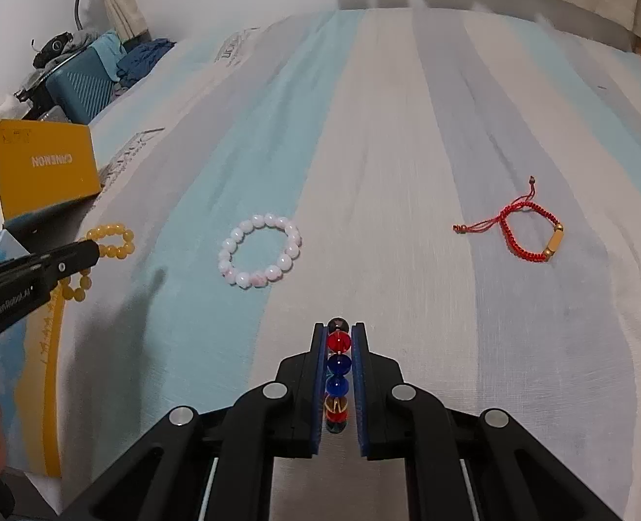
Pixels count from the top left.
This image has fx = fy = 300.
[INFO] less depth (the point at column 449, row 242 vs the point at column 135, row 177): The point at column 449, row 242.
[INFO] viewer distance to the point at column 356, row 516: 12.8cm.
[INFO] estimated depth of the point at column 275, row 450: 6.2cm.
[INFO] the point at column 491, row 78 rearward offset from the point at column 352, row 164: 11.0cm.
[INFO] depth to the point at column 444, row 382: 16.5cm.
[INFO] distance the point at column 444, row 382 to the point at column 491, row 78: 53.2cm.
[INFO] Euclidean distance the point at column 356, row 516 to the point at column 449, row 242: 20.7cm.
